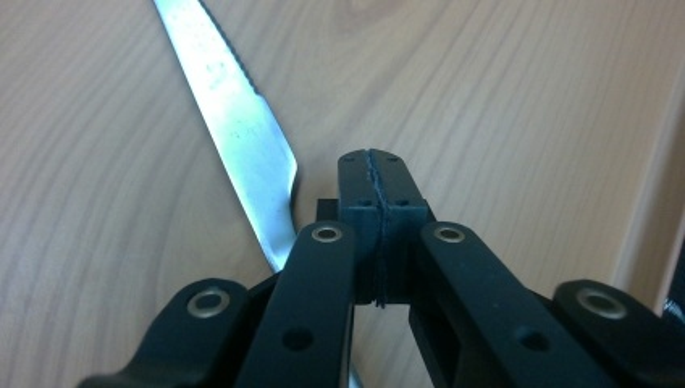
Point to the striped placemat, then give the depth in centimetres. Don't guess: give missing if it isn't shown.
missing
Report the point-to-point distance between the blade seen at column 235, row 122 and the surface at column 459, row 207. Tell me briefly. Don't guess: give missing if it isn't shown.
I'd say 8.4 cm.
